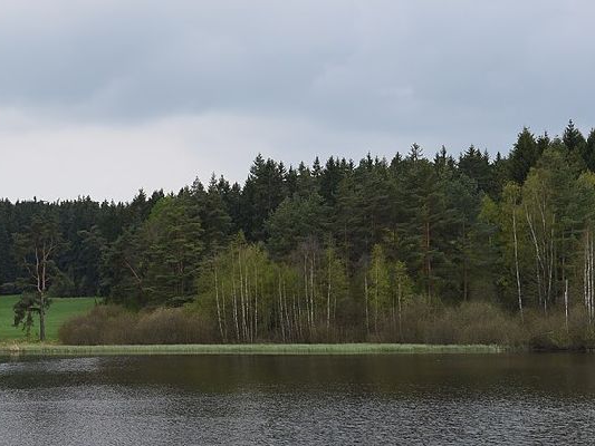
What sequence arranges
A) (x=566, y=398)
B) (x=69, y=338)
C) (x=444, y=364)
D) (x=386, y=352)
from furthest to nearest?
(x=69, y=338), (x=386, y=352), (x=444, y=364), (x=566, y=398)

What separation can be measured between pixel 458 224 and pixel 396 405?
1797 inches

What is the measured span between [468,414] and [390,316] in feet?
138

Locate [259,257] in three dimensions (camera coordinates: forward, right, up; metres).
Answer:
(78.37, -2.81, -2.39)

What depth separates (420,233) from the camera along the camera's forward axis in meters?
76.9

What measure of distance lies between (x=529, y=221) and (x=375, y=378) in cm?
3152

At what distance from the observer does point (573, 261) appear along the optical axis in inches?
2827

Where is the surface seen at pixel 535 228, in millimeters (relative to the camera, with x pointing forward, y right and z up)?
(74510, 15196, -328)

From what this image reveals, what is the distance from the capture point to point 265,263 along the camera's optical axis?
77.5 metres

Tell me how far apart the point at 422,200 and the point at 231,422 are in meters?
48.0

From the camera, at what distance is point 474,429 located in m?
27.9

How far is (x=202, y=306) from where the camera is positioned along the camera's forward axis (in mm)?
78045

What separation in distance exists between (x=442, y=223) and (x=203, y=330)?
17.7 m

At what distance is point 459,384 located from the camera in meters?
41.4

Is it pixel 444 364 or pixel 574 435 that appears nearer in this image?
pixel 574 435

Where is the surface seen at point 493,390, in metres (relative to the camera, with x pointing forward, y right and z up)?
(38.51, 6.50, -5.66)

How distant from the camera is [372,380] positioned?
43785mm

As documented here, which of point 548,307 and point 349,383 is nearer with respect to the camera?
point 349,383

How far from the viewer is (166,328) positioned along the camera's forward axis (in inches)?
3035

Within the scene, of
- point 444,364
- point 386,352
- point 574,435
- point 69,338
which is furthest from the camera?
point 69,338

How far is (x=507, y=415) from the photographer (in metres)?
31.0

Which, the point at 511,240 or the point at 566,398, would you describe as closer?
the point at 566,398

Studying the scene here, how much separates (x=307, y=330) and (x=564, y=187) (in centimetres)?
1908
